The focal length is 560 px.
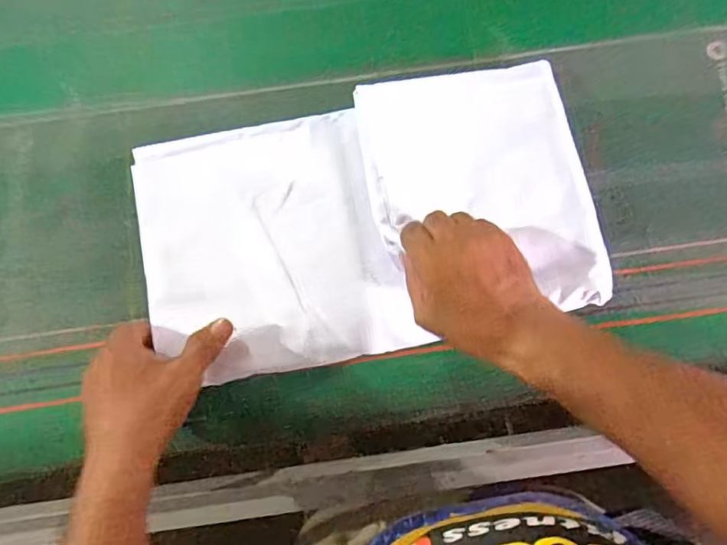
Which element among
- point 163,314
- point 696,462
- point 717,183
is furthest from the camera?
point 717,183

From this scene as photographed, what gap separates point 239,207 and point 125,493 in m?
0.256

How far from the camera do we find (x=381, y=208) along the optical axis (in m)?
0.494

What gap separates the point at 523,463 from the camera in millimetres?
467

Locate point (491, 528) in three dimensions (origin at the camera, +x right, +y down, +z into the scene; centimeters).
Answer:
(7.9, 15.8, 34.3)

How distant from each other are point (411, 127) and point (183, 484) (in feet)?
1.219

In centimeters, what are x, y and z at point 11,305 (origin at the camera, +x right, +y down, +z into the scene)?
(-32.4, 3.1, 51.2)

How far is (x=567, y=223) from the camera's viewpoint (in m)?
0.481

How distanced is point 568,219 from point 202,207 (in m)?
0.326

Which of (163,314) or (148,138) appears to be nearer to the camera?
(163,314)

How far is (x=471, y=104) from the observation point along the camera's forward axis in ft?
1.678

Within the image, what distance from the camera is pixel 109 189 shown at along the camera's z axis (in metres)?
0.536

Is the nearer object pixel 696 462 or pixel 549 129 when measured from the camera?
pixel 696 462

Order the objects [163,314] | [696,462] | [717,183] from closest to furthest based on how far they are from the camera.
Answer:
[696,462] < [163,314] < [717,183]

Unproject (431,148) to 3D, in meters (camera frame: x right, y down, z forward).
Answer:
(0.062, -0.113, 0.503)

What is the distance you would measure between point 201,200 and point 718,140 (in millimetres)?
495

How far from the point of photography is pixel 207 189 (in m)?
0.514

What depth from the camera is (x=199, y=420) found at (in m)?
0.486

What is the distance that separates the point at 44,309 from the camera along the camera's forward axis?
20.18 inches

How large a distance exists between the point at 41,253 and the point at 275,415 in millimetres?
268

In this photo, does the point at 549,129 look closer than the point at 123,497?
No

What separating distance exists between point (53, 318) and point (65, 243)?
0.237 ft

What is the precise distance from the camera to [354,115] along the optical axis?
0.522m
